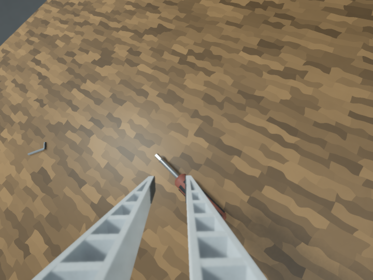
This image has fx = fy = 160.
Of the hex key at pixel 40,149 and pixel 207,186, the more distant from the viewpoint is the hex key at pixel 40,149.
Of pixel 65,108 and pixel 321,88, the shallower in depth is pixel 321,88.
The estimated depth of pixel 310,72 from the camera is 8.9 inches.
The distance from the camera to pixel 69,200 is 9.4 inches.
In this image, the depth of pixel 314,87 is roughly 8.6 inches.
